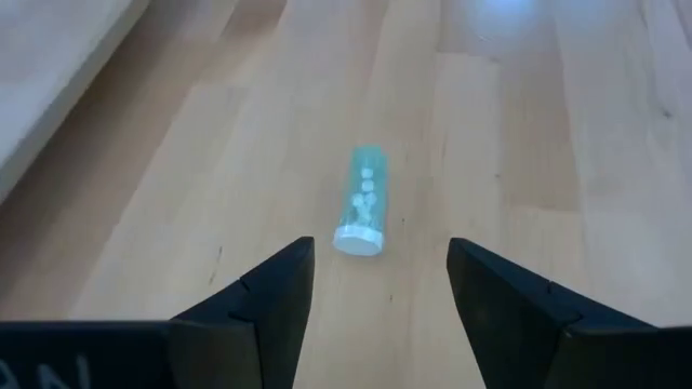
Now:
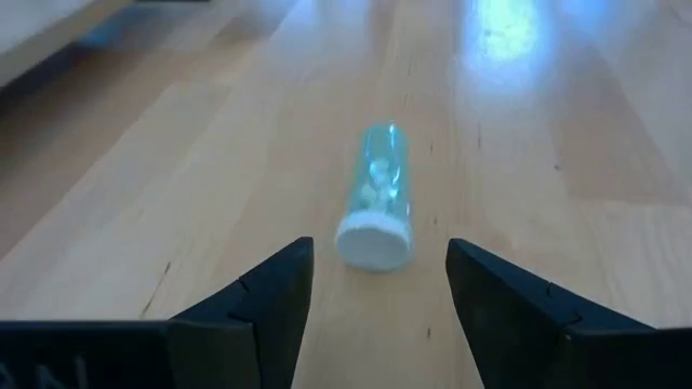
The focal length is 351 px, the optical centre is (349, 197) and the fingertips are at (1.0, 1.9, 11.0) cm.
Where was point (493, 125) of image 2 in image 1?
[456, 134]
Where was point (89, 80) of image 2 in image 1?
[125, 74]
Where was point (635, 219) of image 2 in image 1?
[544, 223]
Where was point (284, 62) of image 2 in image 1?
[288, 61]
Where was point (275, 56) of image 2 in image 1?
[280, 54]
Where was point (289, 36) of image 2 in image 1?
[291, 29]
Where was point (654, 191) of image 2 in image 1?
[565, 200]
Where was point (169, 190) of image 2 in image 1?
[209, 190]
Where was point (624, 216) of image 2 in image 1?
[539, 221]
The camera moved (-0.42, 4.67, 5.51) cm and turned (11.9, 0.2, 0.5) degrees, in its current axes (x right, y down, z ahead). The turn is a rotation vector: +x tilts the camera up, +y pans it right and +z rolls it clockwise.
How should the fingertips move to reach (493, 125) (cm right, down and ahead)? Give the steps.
In image 1: (456, 134)
Lens distortion: small
With the camera's turn undone = (456, 134) rotated by (-11.9, -0.2, -0.5) degrees = (453, 207)
Parallax in y = 207 - 125 = 82 px
Pixels from centre = 207 - 197 = 10 px
Depth = (focal length * move down - pixels from centre * move ahead) / parallax = (351 * 4.67 - 10 * 5.51) / 82 = (1639.17 - 55.1) / 82 = 1584.07 / 82 = 19.3 cm
Right of the camera = (x - centre x) * depth / focal length = (493 - 349) * 19.3 / 351 = 7.9 cm
Down from the camera = (y - centre y) * depth / focal length = (125 - 197) * 19.3 / 351 = -4.0 cm
From the fingertips = (right, down, depth) - fingertips = (7.9, -4.0, 19.3) - (1.0, 1.9, 11.0) = (6.9, -5.9, 8.3) cm
Would closing now pinch that exact spot? no
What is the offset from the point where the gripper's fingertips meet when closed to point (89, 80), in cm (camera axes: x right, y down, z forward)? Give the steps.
In image 1: (125, 74)
Lens distortion: small
With the camera's turn undone = (125, 74) rotated by (-11.9, -0.2, -0.5) degrees = (133, 153)
Parallax in y = 153 - 80 = 73 px
Pixels from centre = 153 - 197 = -44 px
Depth = (focal length * move down - pixels from centre * move ahead) / parallax = (351 * 4.67 - (-44) * 5.51) / 73 = (1639.17 - (-242.44)) / 73 = 1881.61 / 73 = 25.8 cm
Right of the camera ≈ -19.4 cm
Down from the camera ≈ -8.7 cm
From the fingertips = (right, down, depth) - fingertips = (-19.4, -8.7, 25.8) - (1.0, 1.9, 11.0) = (-20.4, -10.6, 14.8) cm
Would closing now pinch that exact spot? no
